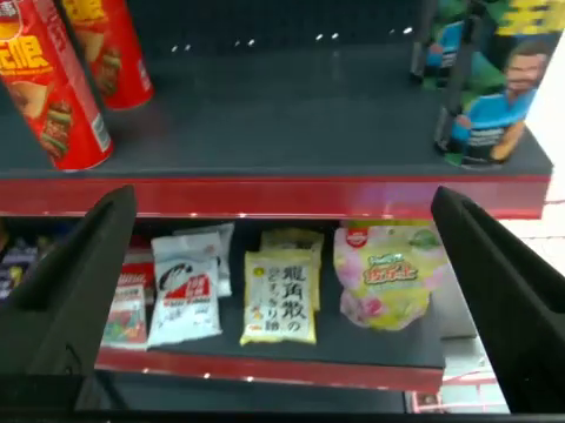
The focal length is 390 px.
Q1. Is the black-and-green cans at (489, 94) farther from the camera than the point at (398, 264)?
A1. No

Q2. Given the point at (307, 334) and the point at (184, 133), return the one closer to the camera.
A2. The point at (184, 133)

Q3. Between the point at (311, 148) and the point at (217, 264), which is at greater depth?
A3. The point at (217, 264)

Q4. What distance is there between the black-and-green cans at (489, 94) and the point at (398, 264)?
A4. 35.3 centimeters

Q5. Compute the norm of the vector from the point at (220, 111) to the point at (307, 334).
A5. 41.3 centimeters

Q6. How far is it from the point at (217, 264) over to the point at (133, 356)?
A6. 22.6 centimeters

